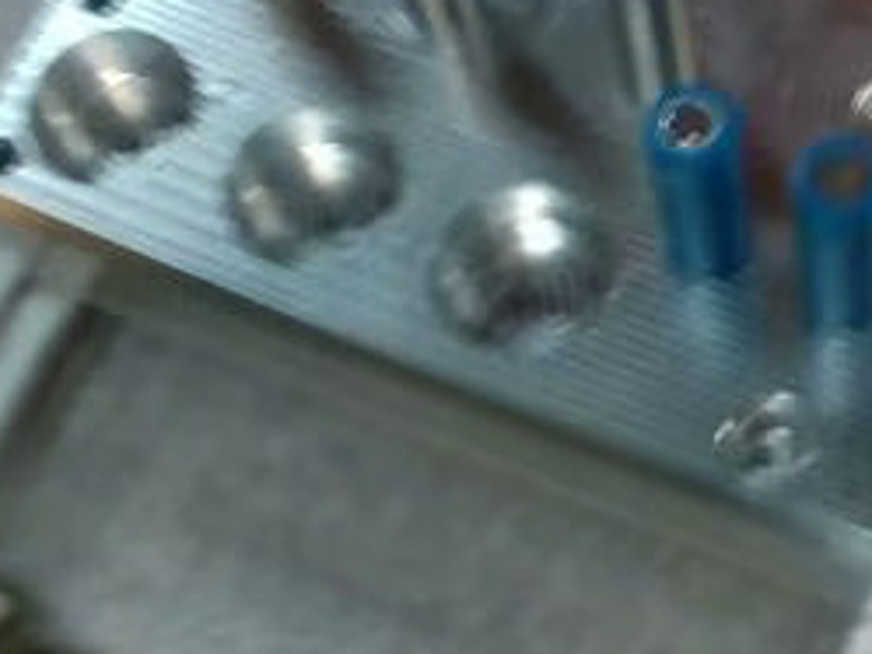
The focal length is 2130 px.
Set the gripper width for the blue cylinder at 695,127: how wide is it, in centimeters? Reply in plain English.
Looks like 1.7 cm.
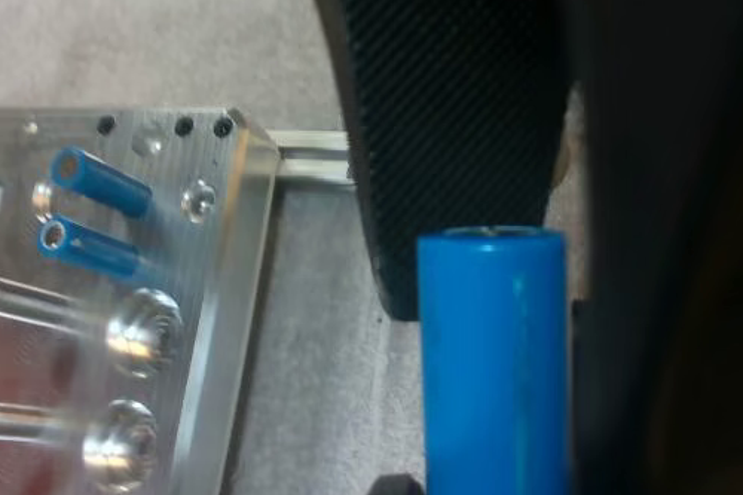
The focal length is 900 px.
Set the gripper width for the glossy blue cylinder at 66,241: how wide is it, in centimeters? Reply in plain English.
Looks like 1.7 cm.
